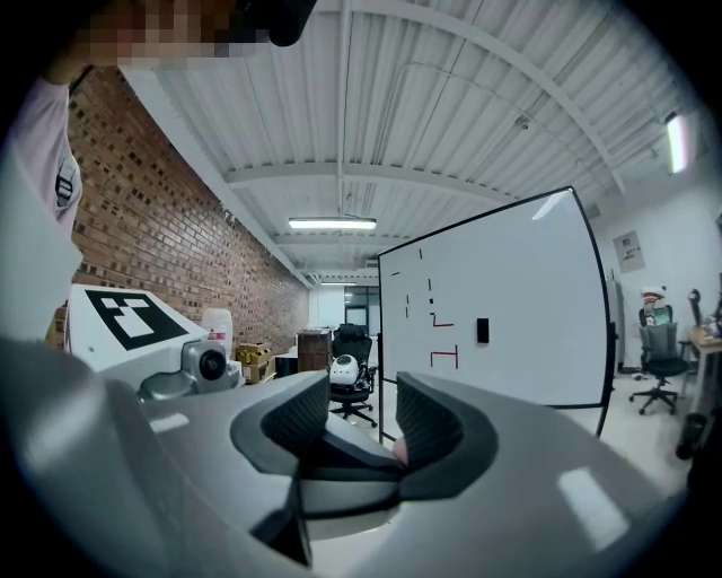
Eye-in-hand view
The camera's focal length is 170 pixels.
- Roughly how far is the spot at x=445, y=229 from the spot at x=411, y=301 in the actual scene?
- Approx. 45.3 cm.
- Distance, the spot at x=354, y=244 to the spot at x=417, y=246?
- Approx. 231.5 cm.
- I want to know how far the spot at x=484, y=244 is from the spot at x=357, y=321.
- Approx. 355.2 cm.
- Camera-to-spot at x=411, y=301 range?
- Approx. 98.6 cm.
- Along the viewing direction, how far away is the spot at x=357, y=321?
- Approx. 403.5 cm.
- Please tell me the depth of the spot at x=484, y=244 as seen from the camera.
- Approx. 68.4 cm.
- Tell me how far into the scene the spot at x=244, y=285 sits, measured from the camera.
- Approx. 203.4 cm.
